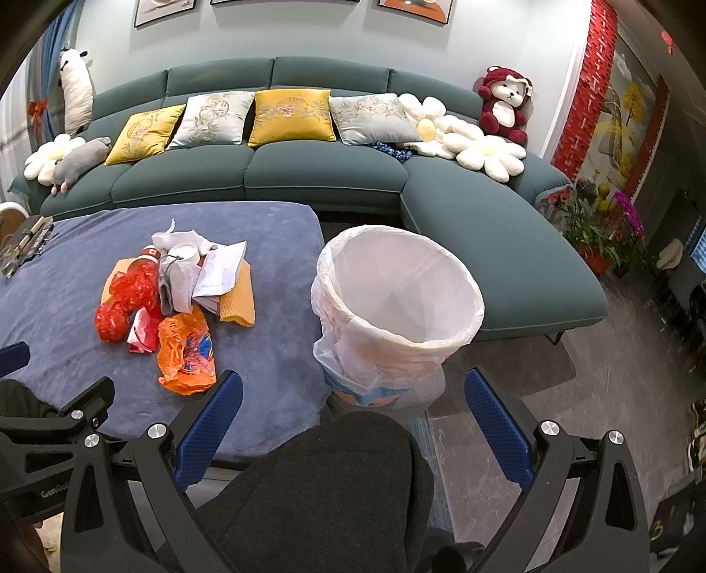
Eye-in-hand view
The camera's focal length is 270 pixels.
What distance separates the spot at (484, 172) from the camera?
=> 130.6 cm
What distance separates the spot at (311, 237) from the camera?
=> 57.3 cm
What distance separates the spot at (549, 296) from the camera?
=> 67.1 cm
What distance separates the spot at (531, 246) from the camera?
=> 81.4 cm
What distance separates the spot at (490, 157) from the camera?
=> 129.5 cm
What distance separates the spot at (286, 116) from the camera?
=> 115.0 cm
